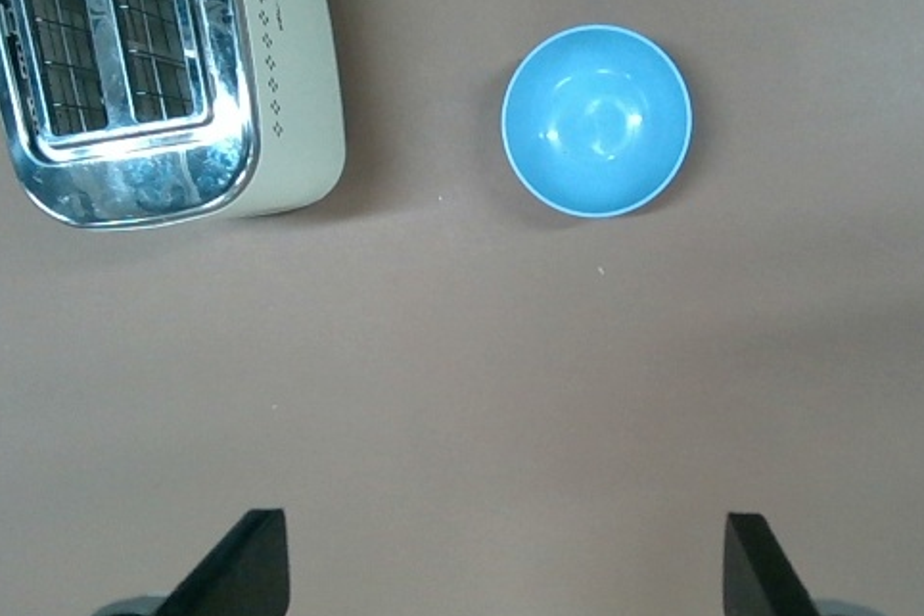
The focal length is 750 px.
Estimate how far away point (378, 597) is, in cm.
63.5
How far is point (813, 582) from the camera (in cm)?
61.0
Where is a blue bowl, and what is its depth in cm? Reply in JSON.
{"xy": [595, 104], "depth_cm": 56.2}
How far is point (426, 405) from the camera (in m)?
0.613
